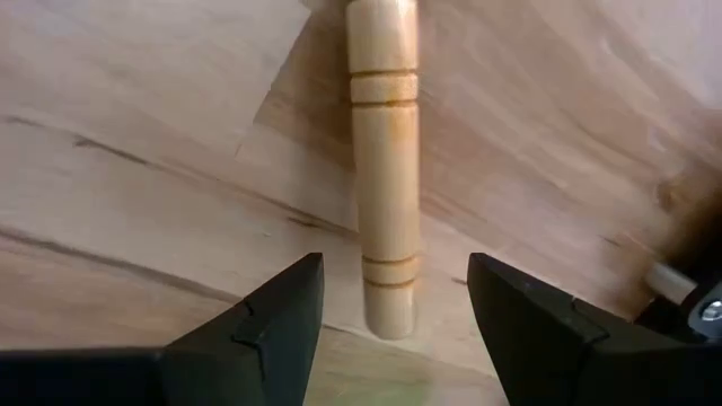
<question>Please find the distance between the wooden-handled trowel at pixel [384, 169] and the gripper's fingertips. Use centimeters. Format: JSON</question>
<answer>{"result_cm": 3.2}</answer>
